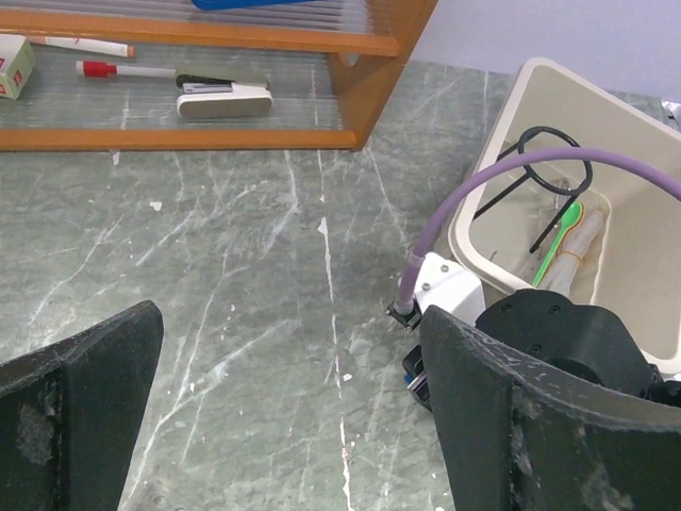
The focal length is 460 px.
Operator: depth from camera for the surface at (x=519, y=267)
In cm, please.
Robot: 55 centimetres.
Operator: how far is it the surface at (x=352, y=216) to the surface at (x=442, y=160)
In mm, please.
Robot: 160 millimetres.
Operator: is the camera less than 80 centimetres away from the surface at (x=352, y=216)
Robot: Yes.
